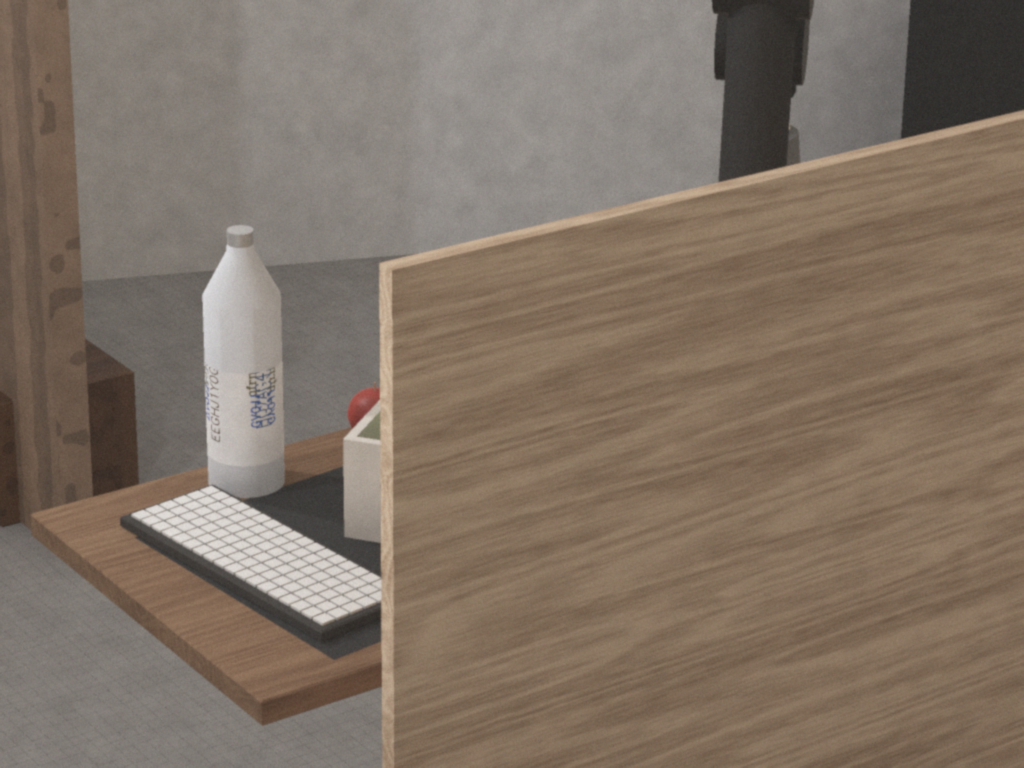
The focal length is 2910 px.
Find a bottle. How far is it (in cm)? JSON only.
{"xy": [243, 372], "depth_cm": 327.3}
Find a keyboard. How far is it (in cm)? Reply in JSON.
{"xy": [263, 561], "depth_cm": 315.5}
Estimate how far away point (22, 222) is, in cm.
486.5
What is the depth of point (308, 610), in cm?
305.3
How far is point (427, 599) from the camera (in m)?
2.64
